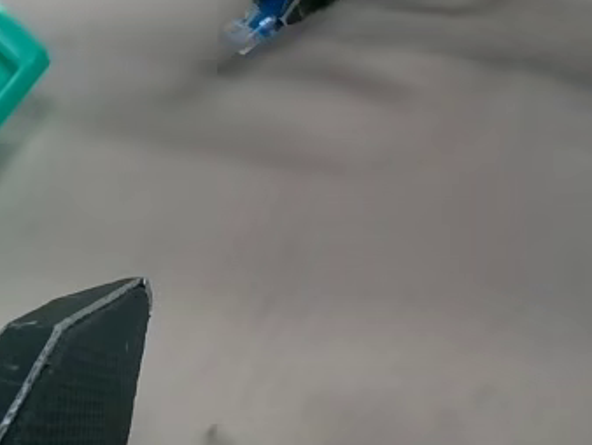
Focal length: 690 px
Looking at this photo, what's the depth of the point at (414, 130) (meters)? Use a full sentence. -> Seen from the camera, the point at (414, 130) lies at a depth of 0.235 m.
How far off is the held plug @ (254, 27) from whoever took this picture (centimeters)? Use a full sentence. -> The held plug @ (254, 27) sits 26.4 cm from the camera.
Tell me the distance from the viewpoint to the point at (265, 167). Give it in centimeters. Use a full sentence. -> Looking through the camera, the point at (265, 167) is about 22.6 cm away.
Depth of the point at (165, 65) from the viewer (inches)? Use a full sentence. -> Measured from the camera, the point at (165, 65) is 10.4 in away.
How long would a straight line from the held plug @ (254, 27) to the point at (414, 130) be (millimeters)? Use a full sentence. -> The segment joining the held plug @ (254, 27) and the point at (414, 130) has a length of 75 mm.
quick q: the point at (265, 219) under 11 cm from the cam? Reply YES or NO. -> NO
